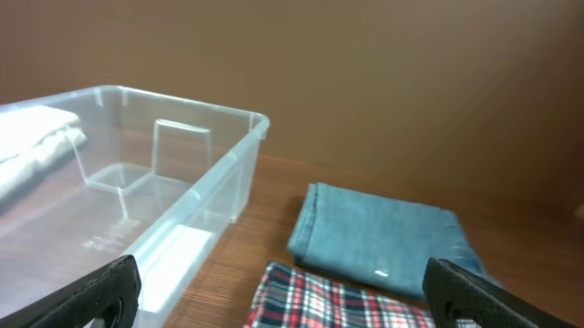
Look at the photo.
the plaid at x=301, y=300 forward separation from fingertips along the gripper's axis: 12.0 cm
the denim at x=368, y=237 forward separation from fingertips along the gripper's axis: 22.9 cm
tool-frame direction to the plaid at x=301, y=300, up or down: Down
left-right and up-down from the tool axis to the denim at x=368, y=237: Right by 9.8 cm; down by 16.9 cm
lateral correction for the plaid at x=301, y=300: Right by 1.0 cm
